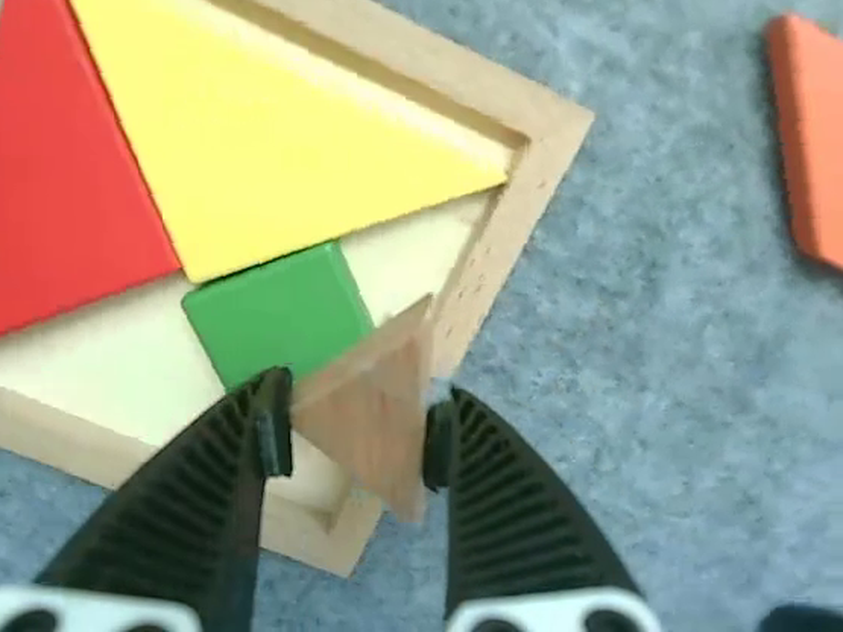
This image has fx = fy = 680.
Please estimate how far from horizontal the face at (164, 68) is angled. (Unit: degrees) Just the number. 2
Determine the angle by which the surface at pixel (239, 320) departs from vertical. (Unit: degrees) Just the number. 87
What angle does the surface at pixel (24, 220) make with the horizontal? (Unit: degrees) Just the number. 2
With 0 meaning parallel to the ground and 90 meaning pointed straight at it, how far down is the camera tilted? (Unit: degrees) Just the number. 69
